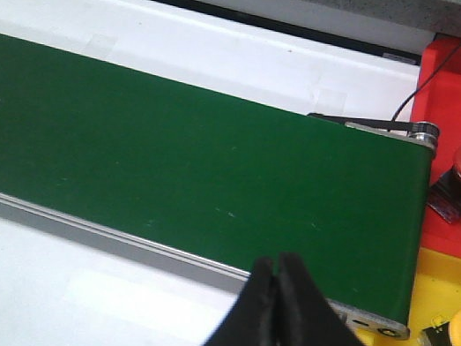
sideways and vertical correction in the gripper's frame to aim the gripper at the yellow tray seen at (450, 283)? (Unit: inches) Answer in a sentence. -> In gripper coordinates, pointing the fingers straight at the yellow tray seen at (450, 283) calls for a shift of 5.8 in right and 5.8 in down.
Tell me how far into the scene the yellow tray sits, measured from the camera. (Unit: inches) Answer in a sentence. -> The yellow tray sits 14.6 in from the camera.
